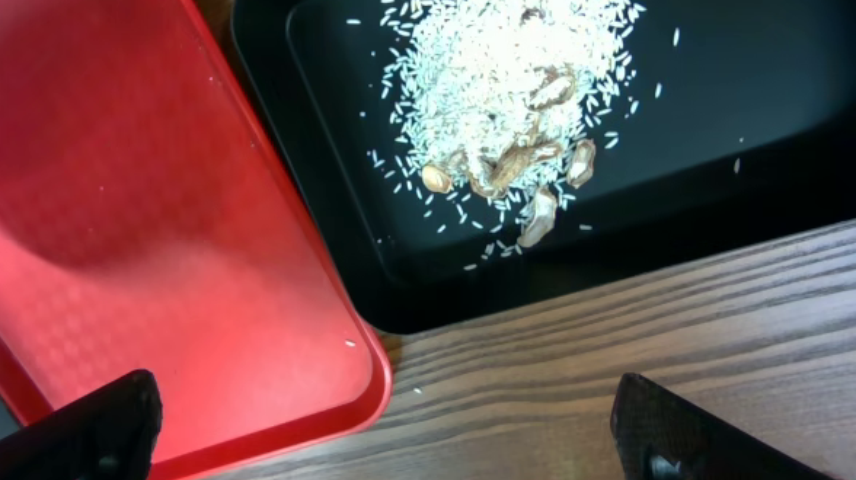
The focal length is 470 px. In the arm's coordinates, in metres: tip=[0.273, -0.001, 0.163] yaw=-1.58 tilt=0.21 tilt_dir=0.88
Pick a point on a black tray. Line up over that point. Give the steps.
Black tray: pixel (757, 74)
Spot straight below the gripper: (440, 196)
Error right in the image ≈ 0.141 m
Error up in the image ≈ 0.063 m
Image right, in the arm's axes = (cos(yaw), sin(yaw)) = (cos(-1.58), sin(-1.58)) = (-0.009, -1.000)
Image up, in the arm's axes = (-sin(yaw), cos(yaw)) = (1.000, -0.009)
Move = error right × image right + error up × image up = 0.141 × (-0.009, -1.000) + 0.063 × (1.000, -0.009) = (0.062, -0.142) m
Target = tip + move = (0.273, -0.001) + (0.062, -0.142) = (0.335, -0.143) m
Distance to move = √(0.062² + (-0.142)²) = 0.155 m
Already lined up (within 0.02 m)? 0.155 ≥ 0.02, so no
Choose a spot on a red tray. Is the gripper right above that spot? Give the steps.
Red tray: pixel (125, 256)
Spot straight below the gripper: (440, 196)
Error right in the image ≈ -0.205 m
Error up in the image ≈ -0.051 m
Image right, in the arm's axes = (cos(yaw), sin(yaw)) = (cos(-1.58), sin(-1.58)) = (-0.009, -1.000)
Image up, in the arm's axes = (-sin(yaw), cos(yaw)) = (1.000, -0.009)
Move = error right × image right + error up × image up = -0.205 × (-0.009, -1.000) + (-0.051) × (1.000, -0.009) = (-0.049, 0.205) m
Target = tip + move = (0.273, -0.001) + (-0.049, 0.205) = (0.224, 0.204) m
Distance to move = √((-0.049)² + 0.205²) = 0.211 m
Lined up (within 0.02 m)? 0.211 ≥ 0.02, so no
